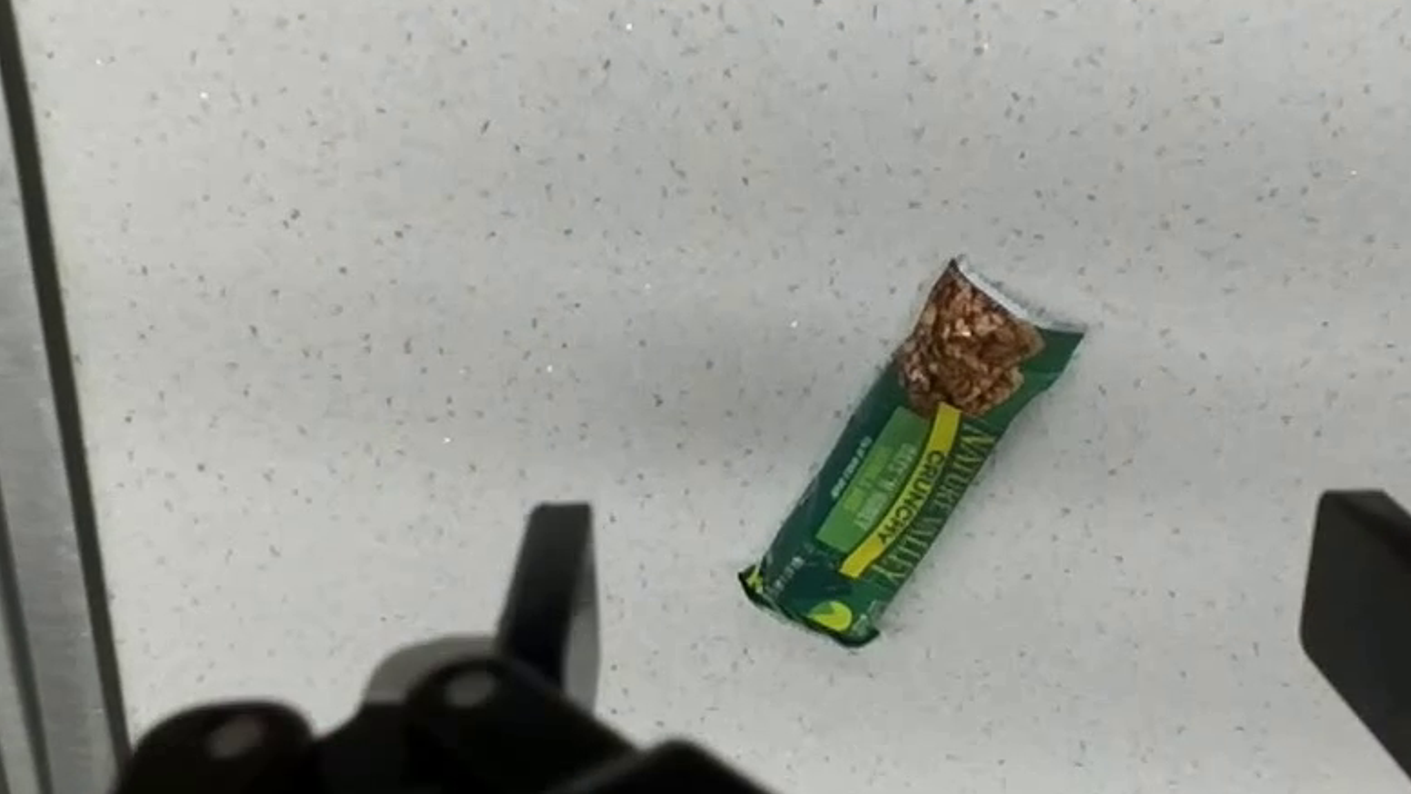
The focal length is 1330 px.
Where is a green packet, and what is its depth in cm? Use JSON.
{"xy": [985, 351], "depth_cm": 40.4}
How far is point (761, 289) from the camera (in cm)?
41.0
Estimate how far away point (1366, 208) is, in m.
0.400
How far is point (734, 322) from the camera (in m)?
0.415
